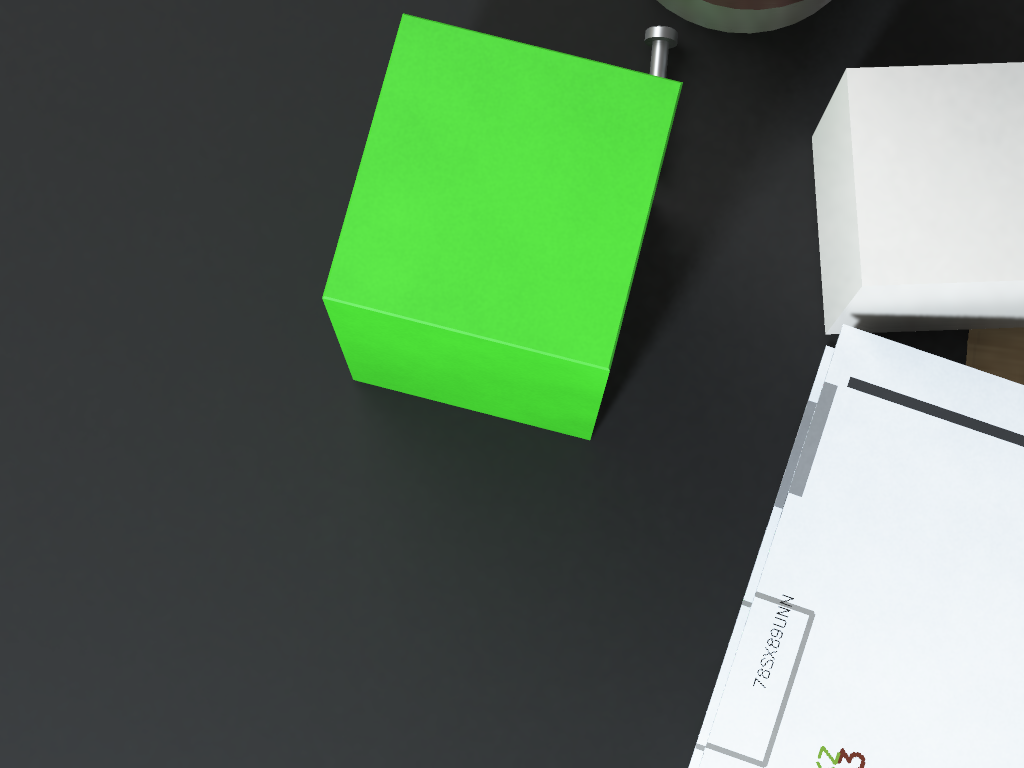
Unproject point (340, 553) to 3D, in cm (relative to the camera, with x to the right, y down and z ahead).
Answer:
(-3.8, 3.8, 44.2)

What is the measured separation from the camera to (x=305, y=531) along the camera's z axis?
44.3 centimetres

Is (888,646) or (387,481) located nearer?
(888,646)

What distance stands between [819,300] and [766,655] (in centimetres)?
8.7

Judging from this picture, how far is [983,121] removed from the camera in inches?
16.26

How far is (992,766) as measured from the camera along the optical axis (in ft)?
1.349

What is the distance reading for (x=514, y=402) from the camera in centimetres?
42.5

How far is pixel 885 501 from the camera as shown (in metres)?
0.421

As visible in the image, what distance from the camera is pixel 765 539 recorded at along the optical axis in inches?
17.41

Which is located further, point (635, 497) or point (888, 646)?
point (635, 497)

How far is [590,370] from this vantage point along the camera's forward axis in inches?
14.64

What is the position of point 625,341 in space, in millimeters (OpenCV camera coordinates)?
(26, -10, 452)

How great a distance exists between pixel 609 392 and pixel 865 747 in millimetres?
97

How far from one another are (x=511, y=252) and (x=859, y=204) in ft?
0.269

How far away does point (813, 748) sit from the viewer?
412 millimetres

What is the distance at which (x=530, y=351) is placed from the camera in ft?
1.211

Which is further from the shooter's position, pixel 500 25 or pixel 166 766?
pixel 500 25

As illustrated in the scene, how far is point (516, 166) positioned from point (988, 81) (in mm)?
108

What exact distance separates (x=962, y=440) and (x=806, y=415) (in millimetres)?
38

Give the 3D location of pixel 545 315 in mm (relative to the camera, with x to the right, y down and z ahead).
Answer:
(6, -13, 370)

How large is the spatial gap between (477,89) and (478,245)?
3.1cm
